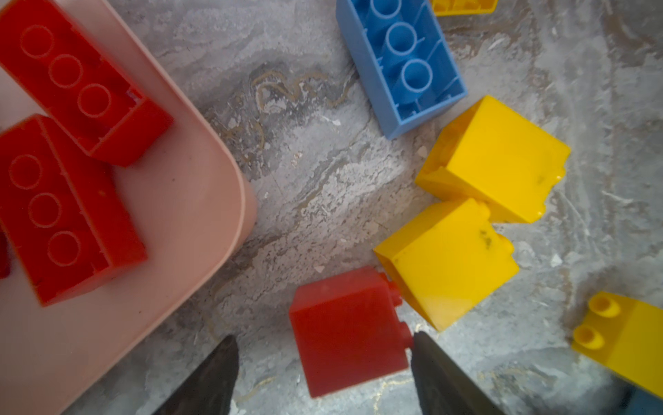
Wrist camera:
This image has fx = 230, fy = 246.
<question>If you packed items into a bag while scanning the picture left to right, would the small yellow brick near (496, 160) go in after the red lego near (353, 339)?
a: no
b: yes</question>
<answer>b</answer>
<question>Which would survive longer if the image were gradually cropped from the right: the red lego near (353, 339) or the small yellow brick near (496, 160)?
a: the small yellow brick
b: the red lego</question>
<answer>b</answer>
